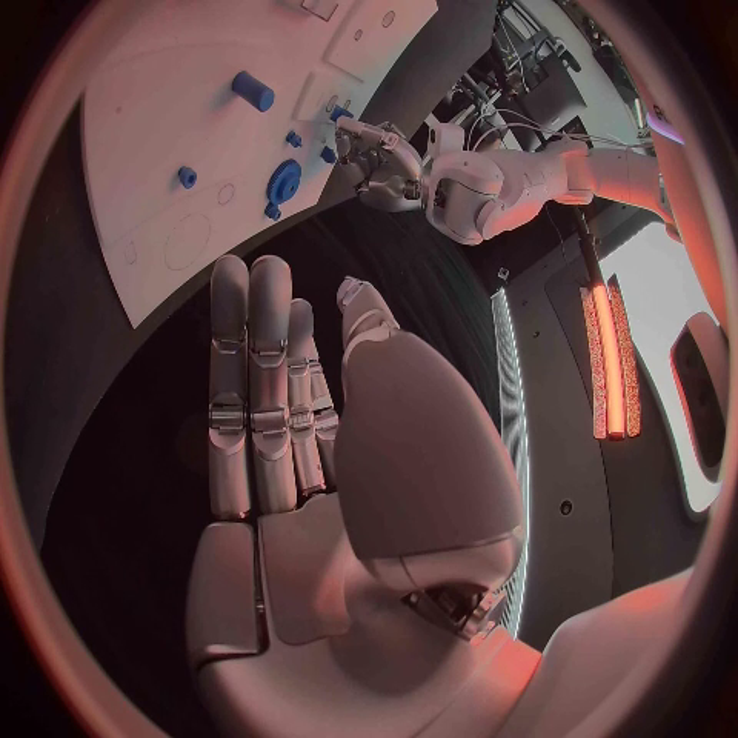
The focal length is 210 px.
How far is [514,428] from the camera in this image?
4.536 ft

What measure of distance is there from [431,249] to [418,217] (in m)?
0.379

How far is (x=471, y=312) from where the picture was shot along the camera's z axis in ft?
6.159

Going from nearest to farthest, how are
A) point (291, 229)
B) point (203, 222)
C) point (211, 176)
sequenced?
point (211, 176), point (203, 222), point (291, 229)

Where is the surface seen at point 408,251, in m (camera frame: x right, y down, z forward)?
(0.324, -0.670, 1.370)

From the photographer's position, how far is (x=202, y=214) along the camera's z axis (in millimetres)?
164

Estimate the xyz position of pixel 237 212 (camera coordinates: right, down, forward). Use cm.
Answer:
(-16.6, -16.6, 21.7)

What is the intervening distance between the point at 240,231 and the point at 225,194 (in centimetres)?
7.7

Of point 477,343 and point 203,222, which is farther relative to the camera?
point 477,343

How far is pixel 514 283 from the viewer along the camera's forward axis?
2454 millimetres

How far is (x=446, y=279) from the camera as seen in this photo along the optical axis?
1707mm

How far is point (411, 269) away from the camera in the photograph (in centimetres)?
131.0

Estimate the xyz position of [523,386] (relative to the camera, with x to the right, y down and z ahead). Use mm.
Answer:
(1430, 126, 1525)

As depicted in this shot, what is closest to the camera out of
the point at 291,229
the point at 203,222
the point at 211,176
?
the point at 211,176

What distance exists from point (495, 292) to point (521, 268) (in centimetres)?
51.2

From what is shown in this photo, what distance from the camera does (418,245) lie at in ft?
5.075

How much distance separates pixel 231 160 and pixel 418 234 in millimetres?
1799

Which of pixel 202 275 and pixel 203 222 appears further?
pixel 202 275

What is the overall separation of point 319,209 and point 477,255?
9.465ft

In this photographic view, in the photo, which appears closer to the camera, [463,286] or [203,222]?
[203,222]

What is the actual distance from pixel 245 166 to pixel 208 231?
0.250 ft

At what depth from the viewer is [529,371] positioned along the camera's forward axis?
154.8 centimetres

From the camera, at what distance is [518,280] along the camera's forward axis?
2392 mm
